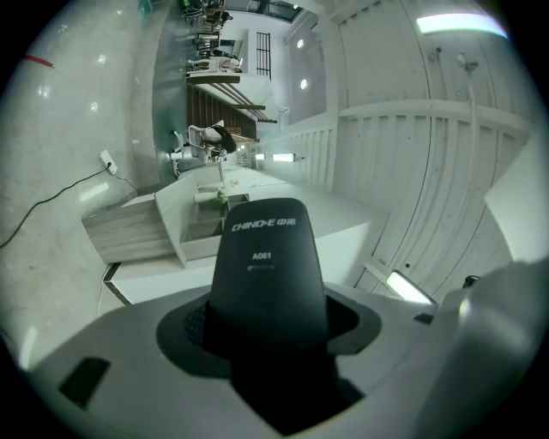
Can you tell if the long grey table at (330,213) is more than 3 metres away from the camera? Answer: nope
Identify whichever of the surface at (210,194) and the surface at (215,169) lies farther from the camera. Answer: surface at (215,169)
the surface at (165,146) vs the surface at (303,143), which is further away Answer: surface at (303,143)
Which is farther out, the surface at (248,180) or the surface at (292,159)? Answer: surface at (248,180)
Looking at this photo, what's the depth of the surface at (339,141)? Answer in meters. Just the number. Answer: 1.64
